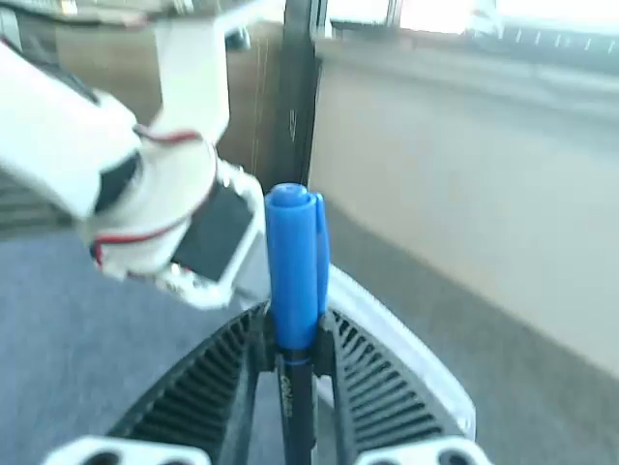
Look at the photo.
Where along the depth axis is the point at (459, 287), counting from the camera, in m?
Approximately 0.589 meters
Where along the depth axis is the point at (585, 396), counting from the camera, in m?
Approximately 0.428 meters
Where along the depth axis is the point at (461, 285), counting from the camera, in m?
Approximately 0.595 meters
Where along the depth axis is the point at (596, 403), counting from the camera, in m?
Approximately 0.422 meters
